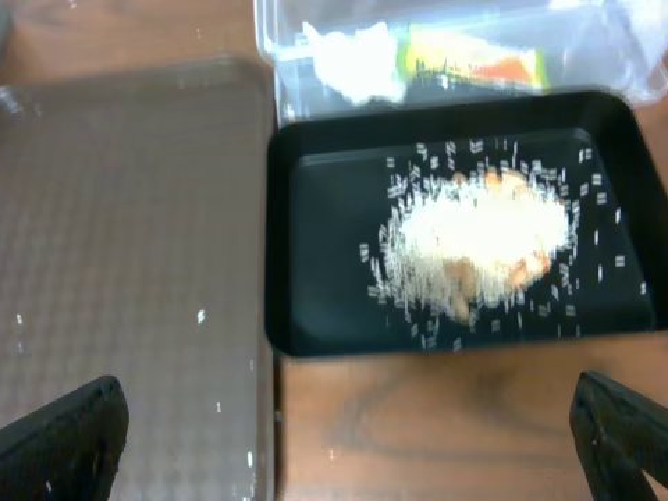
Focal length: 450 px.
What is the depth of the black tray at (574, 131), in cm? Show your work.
Physical size ≈ 18.0 cm
Opposite edges: (467, 104), (490, 344)
Size in the image = sqrt((490 - 467)^2 + (344 - 104)^2) = 241 px
Depth = focal length * physical size / size in the image = 450 * 18.0 / 241 = 33.6 cm
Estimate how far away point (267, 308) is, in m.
0.299
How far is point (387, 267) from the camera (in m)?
0.333
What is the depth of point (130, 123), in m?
0.417
